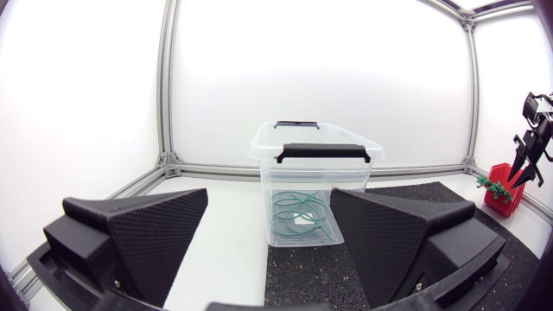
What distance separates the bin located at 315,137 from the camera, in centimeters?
The camera is 50.0 cm from the bin located at 315,137.
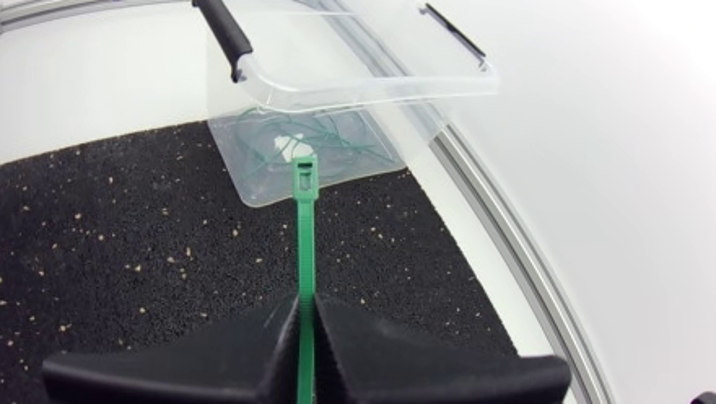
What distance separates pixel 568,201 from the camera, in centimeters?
The camera is 43.9 cm from pixel 568,201.
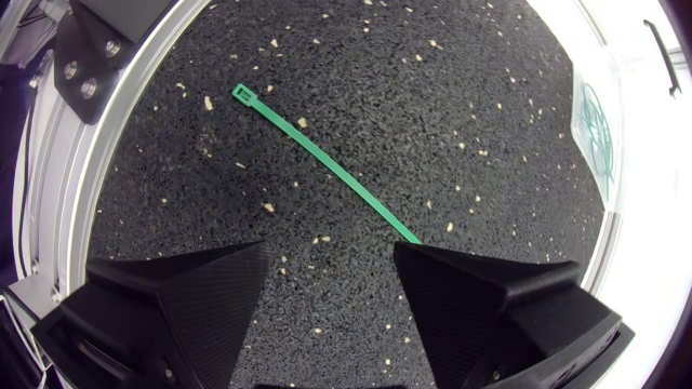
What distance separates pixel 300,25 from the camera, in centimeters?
The camera is 13.7 cm from pixel 300,25.
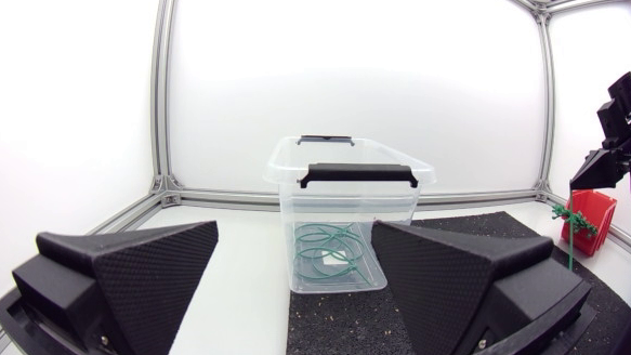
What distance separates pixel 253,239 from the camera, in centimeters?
The camera is 46.4 cm from pixel 253,239.
